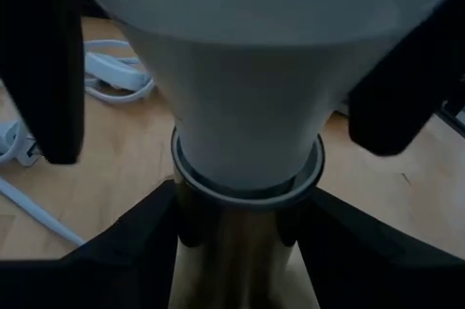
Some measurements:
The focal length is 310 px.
The distance from the fingertips to the bulb at x=244, y=79 is 3 inches.
